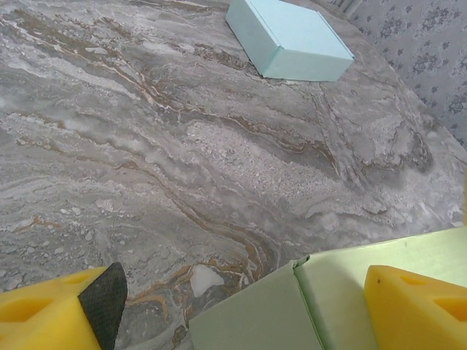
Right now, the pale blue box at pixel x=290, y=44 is 29.9 centimetres from the gripper tips.
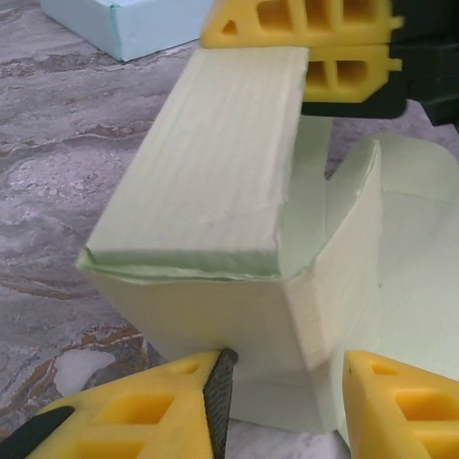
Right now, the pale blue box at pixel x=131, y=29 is 29.2 centimetres from the gripper tips.
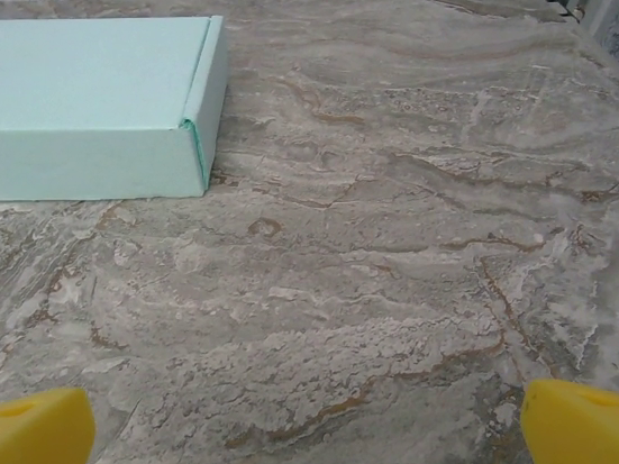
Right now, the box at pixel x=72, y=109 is 17.0 centimetres from the gripper tips.
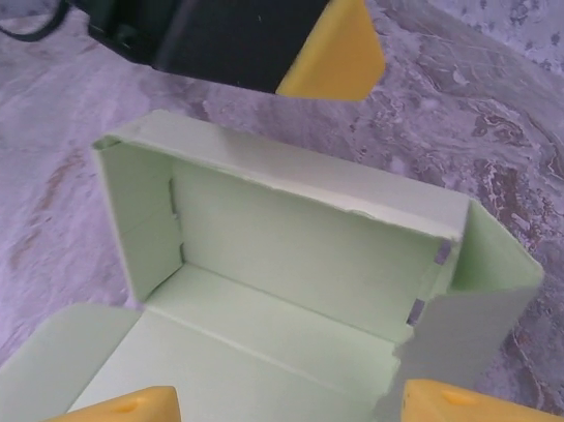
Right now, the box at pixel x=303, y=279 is 13.1 centimetres from the gripper tips.
